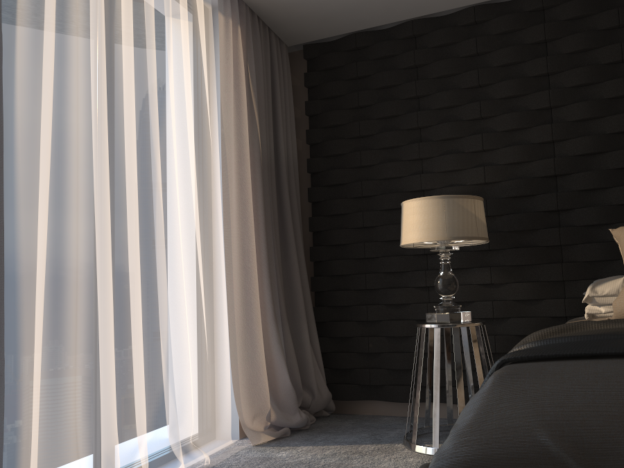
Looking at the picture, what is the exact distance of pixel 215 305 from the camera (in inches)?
124

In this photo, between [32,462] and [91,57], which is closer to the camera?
[32,462]

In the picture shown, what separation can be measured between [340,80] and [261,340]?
5.96 ft

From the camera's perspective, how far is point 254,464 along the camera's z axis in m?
2.88

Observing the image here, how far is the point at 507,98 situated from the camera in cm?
354

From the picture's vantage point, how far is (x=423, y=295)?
3.71 m

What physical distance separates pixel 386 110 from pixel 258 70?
84cm

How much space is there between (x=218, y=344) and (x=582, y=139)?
2.27m

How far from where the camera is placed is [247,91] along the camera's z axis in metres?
3.55

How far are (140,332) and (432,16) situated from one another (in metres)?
2.69

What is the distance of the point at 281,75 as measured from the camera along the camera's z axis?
4.10m

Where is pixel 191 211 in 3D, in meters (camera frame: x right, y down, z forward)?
(-0.57, -0.11, 2.96)

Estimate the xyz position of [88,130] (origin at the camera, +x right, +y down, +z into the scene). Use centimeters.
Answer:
(-81, -38, 231)

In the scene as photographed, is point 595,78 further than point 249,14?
No

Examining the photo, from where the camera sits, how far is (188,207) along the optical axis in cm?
296

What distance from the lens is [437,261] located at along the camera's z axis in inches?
145

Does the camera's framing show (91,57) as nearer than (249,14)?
Yes

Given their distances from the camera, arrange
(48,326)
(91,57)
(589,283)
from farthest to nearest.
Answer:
(589,283)
(91,57)
(48,326)

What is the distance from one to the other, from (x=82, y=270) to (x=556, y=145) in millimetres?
2572

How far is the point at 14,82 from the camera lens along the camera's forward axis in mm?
2028

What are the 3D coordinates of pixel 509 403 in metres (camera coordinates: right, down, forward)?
(0.46, 0.40, 1.39)

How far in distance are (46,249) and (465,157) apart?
2.43 meters

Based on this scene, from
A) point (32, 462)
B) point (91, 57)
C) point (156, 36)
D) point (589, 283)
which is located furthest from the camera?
point (589, 283)
